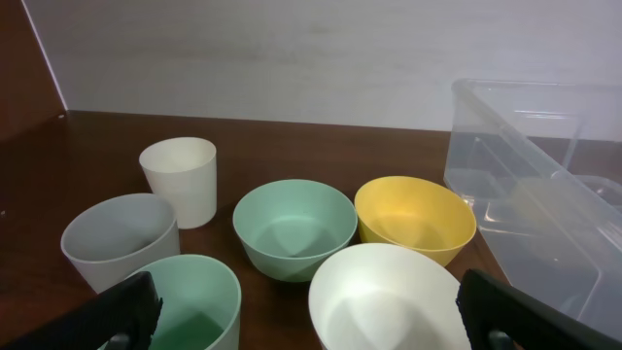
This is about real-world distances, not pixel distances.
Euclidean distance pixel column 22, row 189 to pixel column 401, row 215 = 19 in
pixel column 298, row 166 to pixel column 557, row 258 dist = 13 in
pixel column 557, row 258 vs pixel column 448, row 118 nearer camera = Pixel column 557, row 258
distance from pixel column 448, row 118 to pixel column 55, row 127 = 29 in
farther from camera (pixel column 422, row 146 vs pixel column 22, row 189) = Pixel column 422, row 146
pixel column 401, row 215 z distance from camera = 15 in
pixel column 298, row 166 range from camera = 19 in
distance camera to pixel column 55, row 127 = 23 in
